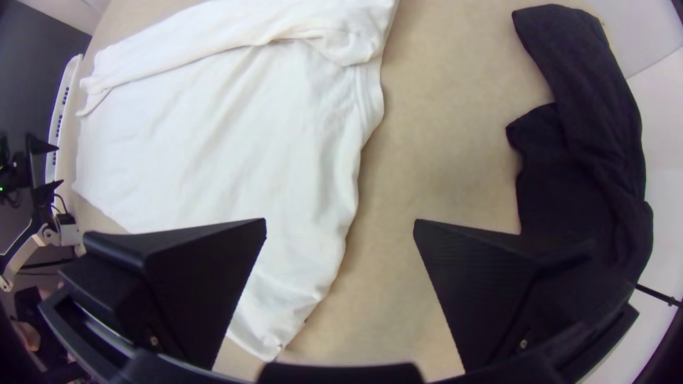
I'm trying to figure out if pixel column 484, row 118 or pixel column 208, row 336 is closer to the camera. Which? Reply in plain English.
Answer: Pixel column 208, row 336 is the nearer one.
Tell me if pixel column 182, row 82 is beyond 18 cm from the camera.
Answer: Yes
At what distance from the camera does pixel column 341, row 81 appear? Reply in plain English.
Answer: 20.3 cm, roughly.
